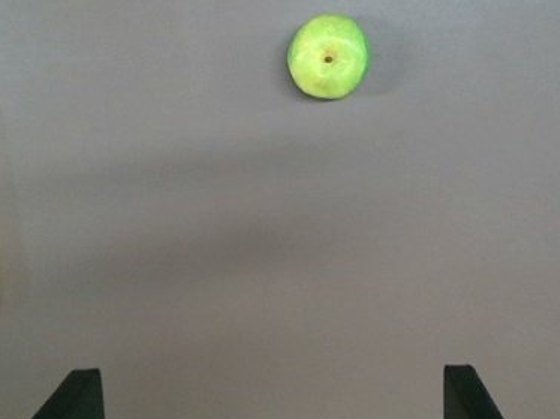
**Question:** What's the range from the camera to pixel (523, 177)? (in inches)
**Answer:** 23.7 inches

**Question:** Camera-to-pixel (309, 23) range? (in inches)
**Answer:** 21.7 inches

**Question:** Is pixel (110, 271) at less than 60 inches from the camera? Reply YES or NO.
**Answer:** YES

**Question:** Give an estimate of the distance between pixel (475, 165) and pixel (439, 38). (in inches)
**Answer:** 5.5 inches

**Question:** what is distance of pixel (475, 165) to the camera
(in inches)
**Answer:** 23.8 inches

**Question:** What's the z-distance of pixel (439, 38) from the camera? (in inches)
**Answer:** 22.5 inches

